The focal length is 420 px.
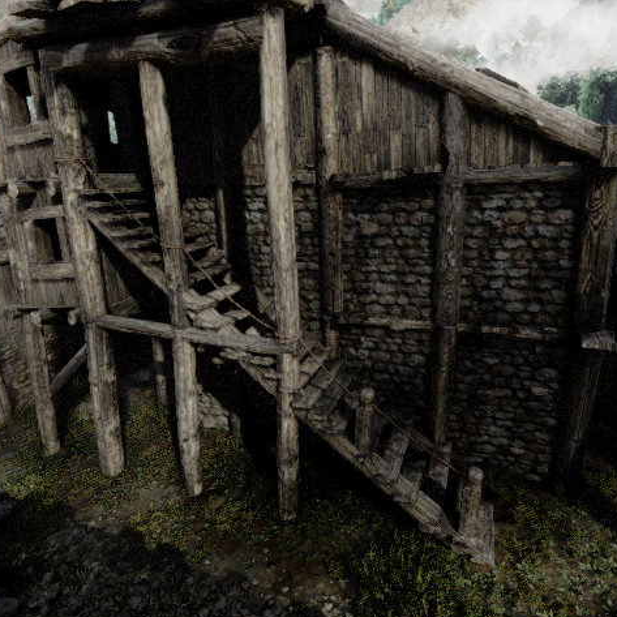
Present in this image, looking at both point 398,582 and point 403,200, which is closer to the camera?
point 398,582

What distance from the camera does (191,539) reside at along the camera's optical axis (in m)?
8.24

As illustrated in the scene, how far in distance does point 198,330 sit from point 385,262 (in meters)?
4.05

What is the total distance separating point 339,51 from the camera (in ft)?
26.3

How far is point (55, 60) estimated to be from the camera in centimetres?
755

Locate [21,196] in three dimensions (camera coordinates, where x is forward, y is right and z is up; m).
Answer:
(8.67, -6.02, 2.34)

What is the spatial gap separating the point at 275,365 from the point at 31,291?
20.6ft

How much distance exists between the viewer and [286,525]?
8.38 m

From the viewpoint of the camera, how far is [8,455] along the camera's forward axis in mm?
11221

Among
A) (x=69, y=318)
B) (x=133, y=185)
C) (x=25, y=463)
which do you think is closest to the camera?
(x=69, y=318)

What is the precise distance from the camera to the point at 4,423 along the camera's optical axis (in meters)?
12.5

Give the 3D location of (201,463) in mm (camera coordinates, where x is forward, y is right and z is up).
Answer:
(9351, -2446, -3556)

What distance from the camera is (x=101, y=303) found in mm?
8998

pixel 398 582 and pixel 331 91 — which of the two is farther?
pixel 331 91

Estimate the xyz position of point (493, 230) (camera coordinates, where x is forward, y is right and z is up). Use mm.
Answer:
(7900, 3432, 1438)

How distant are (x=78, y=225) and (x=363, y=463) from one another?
7339 mm

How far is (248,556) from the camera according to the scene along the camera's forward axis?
25.5 ft

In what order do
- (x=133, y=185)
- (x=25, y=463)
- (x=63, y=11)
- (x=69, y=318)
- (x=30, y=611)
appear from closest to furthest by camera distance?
(x=63, y=11) < (x=30, y=611) < (x=69, y=318) < (x=133, y=185) < (x=25, y=463)

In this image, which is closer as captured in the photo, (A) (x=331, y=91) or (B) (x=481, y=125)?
(B) (x=481, y=125)

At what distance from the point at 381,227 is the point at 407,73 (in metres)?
2.74

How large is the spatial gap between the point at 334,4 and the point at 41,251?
7.93 m

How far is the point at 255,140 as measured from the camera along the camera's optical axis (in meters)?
9.02

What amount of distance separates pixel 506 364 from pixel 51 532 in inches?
399
